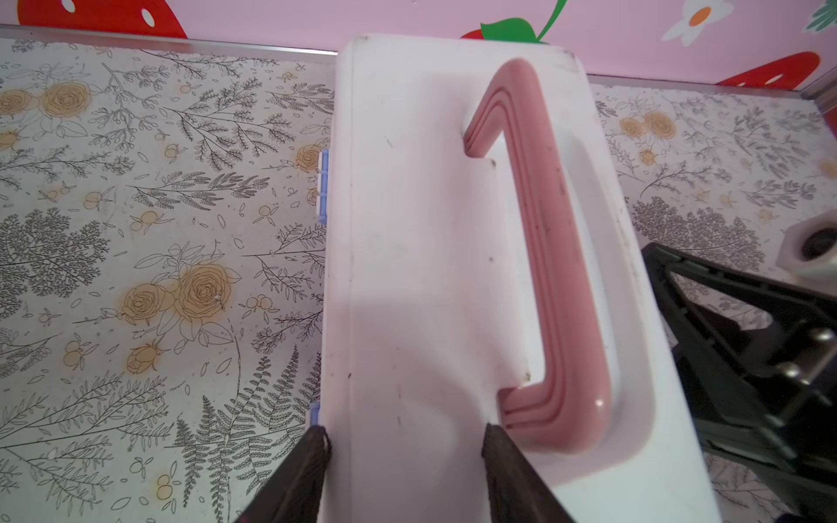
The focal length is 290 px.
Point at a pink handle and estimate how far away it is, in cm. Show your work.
Pixel: (543, 253)
Endpoints: (509, 60), (562, 451)
Apparent span = sqrt((562 - 509)**2 + (451 - 60)**2) = 395 px
Physical span ~ 10.9 cm
Distance = focal length * physical span / apparent span = 290 * 10.9 / 395 = 8.0 cm
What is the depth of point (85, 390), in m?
0.200
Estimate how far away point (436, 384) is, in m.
0.097
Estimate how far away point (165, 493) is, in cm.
18.8
